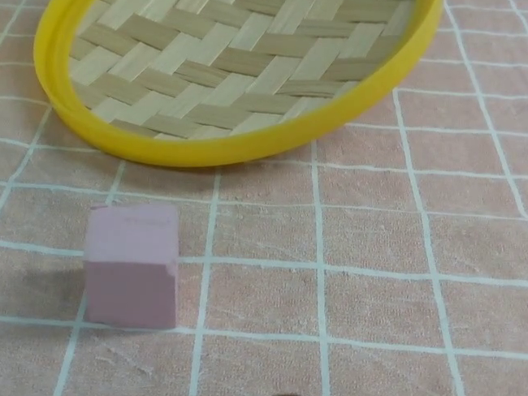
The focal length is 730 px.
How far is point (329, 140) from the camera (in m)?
0.40
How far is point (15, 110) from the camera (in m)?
0.41
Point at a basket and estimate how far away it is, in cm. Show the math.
Position in the image: (211, 57)
Opposite edges: (35, 62), (415, 62)
Apparent size = 415 - 35 = 380 px
Real size ≈ 20.9 cm
Depth = focal length * real size / apparent size = 730 * 20.9 / 380 = 40.1 cm
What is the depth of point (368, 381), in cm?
27.9
